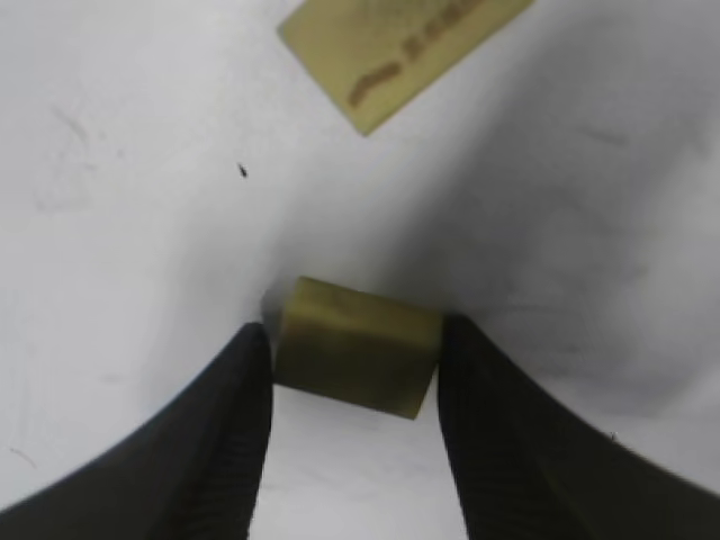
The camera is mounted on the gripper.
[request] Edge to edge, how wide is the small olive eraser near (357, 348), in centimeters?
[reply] Somewhere near 3.2 centimeters.
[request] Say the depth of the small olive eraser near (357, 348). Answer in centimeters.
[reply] That's 11.3 centimeters.
